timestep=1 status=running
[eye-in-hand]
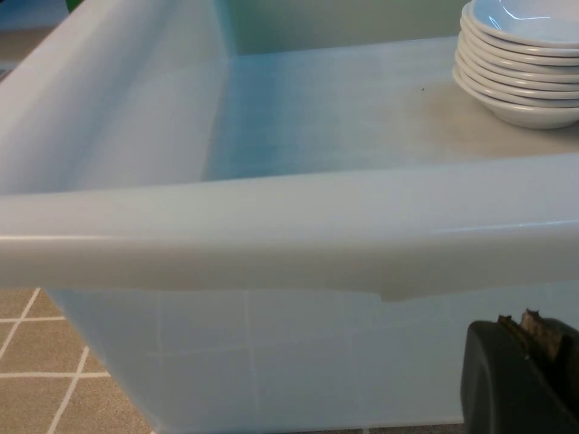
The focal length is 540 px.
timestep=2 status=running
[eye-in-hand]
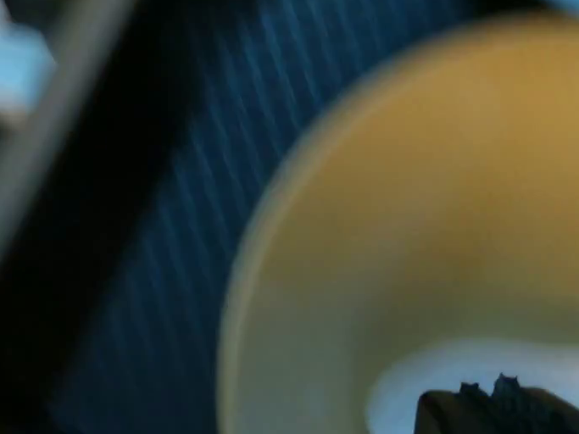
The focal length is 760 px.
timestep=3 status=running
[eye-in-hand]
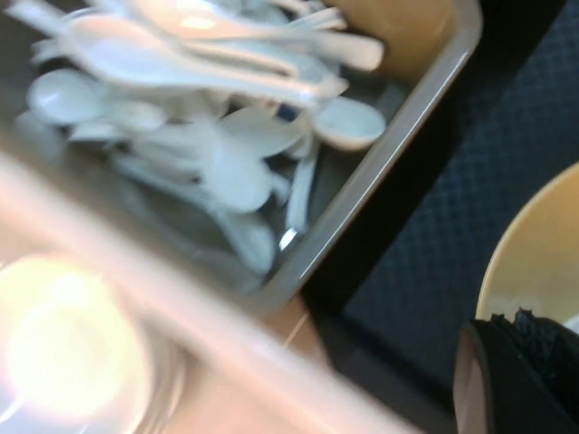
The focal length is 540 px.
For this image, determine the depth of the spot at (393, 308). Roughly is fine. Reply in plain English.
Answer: It's 358 mm away.
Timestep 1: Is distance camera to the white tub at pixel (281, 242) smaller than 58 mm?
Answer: no
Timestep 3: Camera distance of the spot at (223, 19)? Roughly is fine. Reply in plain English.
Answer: It's roughly 349 mm from the lens.
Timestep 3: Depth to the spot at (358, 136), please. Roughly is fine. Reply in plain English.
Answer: The camera is 336 mm from the spot at (358, 136).
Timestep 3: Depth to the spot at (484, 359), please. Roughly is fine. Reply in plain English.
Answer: Somewhere near 99 mm.
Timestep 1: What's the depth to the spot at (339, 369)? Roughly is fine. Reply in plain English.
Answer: Approximately 200 mm.
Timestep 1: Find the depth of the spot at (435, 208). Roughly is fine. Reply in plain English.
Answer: Maybe 128 mm.
